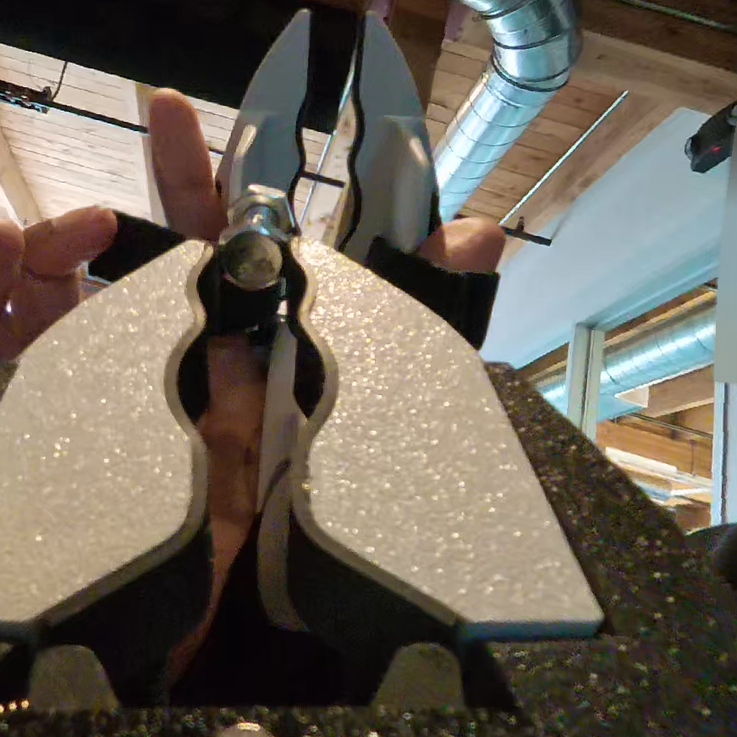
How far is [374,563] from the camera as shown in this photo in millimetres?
72

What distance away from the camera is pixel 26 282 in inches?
6.28

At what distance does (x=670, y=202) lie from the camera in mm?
2944

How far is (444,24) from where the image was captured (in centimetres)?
225.6

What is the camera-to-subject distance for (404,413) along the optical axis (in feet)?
0.299

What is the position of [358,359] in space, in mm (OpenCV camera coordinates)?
(-2, -2, 99)

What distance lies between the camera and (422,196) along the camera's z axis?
18.6 centimetres

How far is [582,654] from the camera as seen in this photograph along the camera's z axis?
6.9 cm

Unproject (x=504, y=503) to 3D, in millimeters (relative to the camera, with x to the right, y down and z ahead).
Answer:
(14, 15, 82)

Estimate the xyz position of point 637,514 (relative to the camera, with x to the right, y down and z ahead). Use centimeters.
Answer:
(2.8, 1.6, 8.3)

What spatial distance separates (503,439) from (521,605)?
0.023 metres

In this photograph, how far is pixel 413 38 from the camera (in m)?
2.223

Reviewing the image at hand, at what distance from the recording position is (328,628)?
77mm
